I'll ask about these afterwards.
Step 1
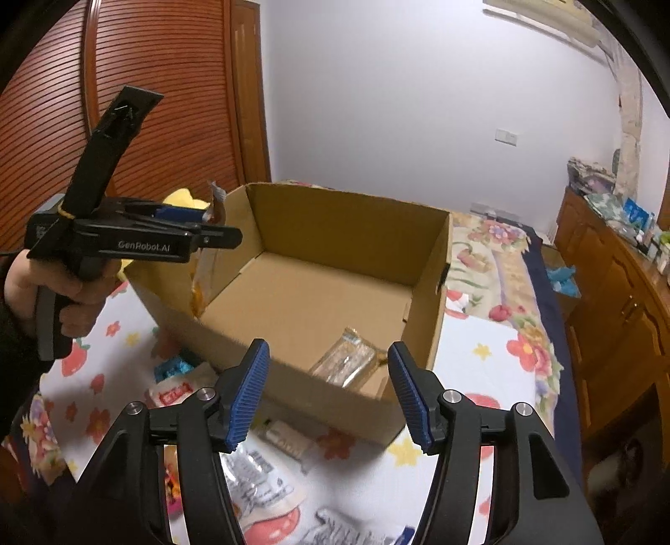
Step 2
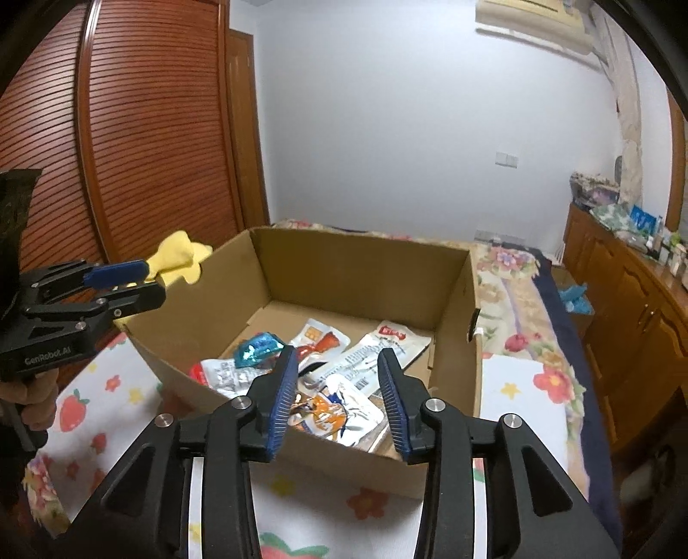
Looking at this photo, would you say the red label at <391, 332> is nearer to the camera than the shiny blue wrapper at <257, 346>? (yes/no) no
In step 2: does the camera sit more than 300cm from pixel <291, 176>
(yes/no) no
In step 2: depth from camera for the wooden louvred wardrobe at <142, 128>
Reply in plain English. I'd estimate 62.2cm.
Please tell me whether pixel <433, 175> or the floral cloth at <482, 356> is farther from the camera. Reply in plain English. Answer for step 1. Farther: pixel <433, 175>
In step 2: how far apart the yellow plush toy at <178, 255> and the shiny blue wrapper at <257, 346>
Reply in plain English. Approximately 55.9cm.
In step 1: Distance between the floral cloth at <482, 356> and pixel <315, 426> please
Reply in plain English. They're about 20.6cm apart.
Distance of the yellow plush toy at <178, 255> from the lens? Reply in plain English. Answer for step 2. I'd say 66.3cm.
